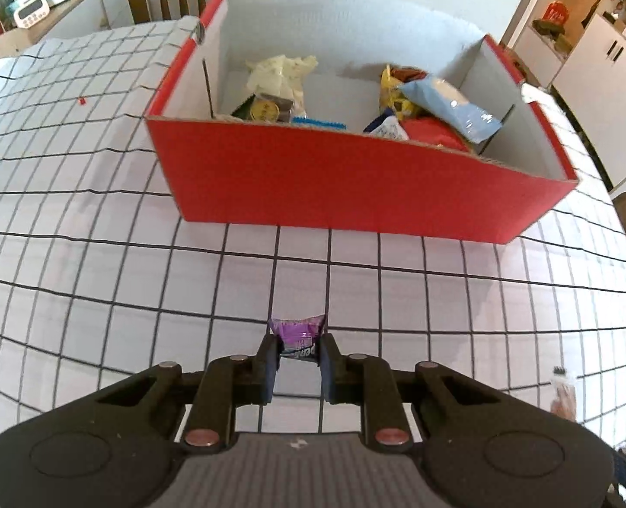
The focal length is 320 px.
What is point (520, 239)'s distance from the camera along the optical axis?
27.2 cm

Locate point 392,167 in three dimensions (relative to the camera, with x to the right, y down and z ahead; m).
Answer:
(0.043, -0.046, 0.166)

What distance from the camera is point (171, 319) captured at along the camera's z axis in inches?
7.93

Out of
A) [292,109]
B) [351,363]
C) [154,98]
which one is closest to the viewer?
[351,363]

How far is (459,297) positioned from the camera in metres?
0.24

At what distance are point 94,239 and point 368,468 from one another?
9.97 inches

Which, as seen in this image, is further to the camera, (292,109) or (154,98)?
(292,109)

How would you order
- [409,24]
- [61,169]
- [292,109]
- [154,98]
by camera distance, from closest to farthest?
[154,98] < [292,109] < [61,169] < [409,24]

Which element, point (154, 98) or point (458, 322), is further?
point (458, 322)

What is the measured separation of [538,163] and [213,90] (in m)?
0.28

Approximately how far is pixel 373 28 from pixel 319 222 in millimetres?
222

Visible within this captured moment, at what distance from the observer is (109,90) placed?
29.0 cm

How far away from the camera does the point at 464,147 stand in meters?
0.21

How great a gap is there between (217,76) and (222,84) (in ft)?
0.09

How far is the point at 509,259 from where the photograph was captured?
0.26m

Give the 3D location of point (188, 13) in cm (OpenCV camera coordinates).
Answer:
(-33.0, -66.7, 65.9)

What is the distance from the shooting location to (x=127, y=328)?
194 millimetres

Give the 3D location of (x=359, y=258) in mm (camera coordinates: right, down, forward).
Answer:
(34, 4, 239)

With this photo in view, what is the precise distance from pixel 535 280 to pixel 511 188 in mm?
135

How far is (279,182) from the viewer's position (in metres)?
0.18

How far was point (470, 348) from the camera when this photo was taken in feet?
0.72

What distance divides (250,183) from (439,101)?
0.524 feet

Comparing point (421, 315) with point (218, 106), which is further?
point (218, 106)
